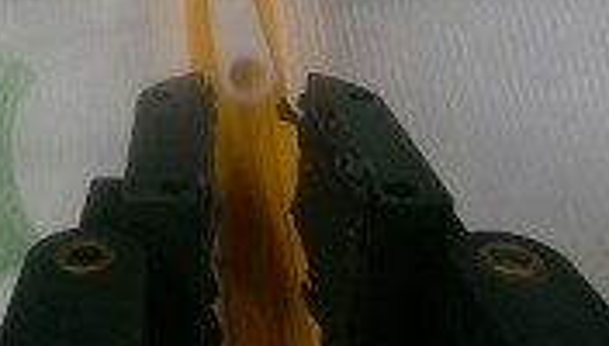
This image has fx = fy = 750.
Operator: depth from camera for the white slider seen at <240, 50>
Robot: Approximately 116 millimeters
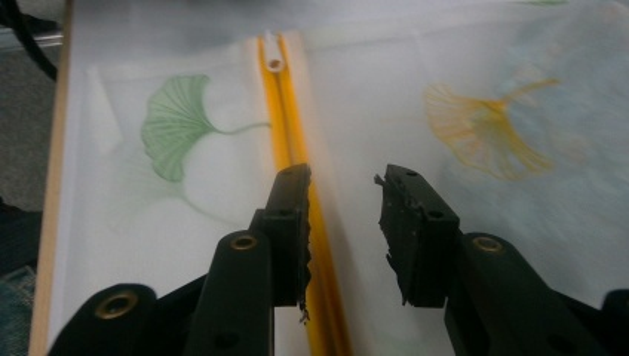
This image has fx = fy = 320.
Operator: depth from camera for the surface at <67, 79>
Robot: Approximately 159 millimeters
